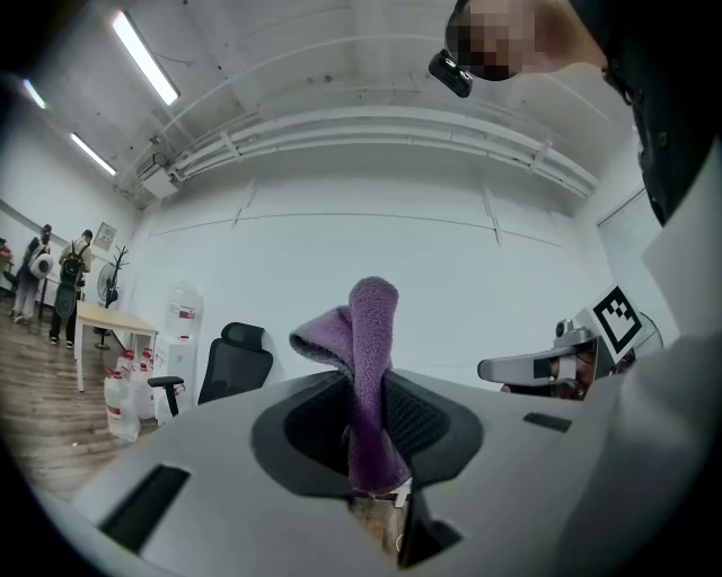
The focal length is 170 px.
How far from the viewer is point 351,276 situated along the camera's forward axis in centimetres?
119.5

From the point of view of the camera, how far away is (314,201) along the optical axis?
1453 millimetres

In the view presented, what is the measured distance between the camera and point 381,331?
100 millimetres

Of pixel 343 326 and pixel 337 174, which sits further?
pixel 337 174

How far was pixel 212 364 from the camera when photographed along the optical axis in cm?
95.3

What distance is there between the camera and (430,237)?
3.967 ft

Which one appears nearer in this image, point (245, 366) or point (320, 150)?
point (245, 366)

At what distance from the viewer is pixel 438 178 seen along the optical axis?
1.370 m

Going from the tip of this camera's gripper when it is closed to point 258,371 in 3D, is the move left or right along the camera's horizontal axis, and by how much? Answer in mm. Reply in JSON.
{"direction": "left", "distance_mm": 689}

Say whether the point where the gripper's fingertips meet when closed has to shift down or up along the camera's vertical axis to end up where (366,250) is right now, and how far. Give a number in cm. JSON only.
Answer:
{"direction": "up", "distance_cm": 32.5}

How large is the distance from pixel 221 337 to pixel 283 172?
6.031ft

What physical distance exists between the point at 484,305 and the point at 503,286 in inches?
9.26

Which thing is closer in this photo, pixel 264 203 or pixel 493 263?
pixel 493 263

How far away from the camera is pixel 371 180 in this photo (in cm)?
144.5

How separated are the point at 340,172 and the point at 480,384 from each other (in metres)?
2.151

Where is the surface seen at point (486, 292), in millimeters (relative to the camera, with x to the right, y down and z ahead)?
(891, 36, 1042)

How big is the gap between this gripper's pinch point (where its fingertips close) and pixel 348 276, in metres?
1.101

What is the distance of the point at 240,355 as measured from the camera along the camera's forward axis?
101.7cm

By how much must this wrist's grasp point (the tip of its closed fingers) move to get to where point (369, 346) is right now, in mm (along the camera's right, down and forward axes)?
(-3, -19, -14)

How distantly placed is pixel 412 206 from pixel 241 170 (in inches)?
95.90

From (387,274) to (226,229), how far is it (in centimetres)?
180.1

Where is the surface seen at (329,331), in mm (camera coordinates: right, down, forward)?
(-18, 26, 97)

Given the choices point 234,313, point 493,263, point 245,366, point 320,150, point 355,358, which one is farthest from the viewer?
point 320,150

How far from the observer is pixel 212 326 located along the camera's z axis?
123.0cm

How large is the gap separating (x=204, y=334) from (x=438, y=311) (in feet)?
6.493

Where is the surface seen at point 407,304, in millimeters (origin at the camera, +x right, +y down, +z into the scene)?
(311, 116, 1094)

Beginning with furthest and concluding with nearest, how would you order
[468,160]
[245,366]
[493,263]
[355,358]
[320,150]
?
[320,150], [468,160], [493,263], [245,366], [355,358]
